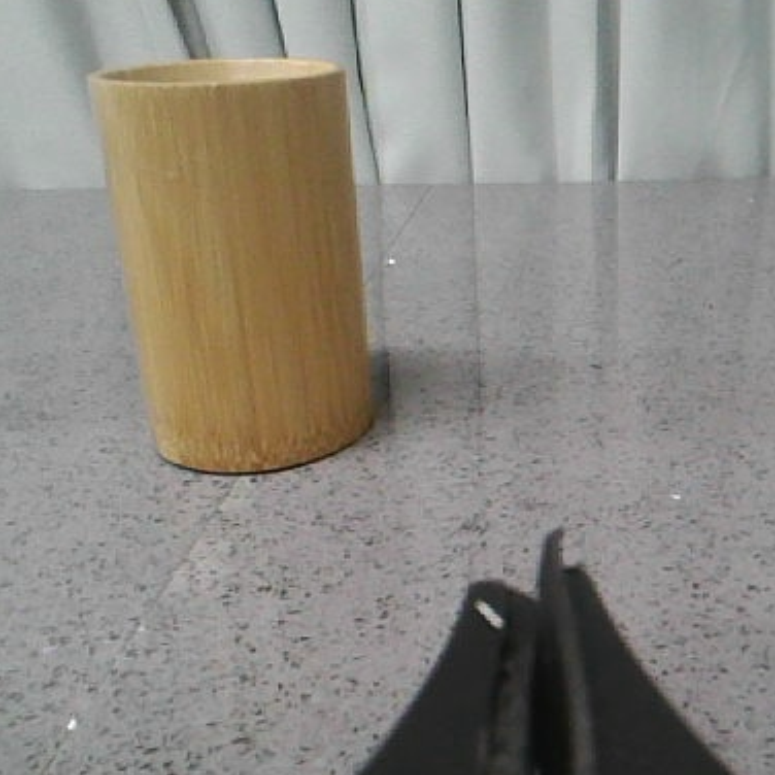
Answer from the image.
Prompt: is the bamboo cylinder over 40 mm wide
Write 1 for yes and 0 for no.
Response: 1

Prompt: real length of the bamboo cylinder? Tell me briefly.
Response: The span of the bamboo cylinder along its longest direction is 148 mm.

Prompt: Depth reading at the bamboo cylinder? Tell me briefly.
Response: From where the picture was taken, the bamboo cylinder is about 309 mm away.

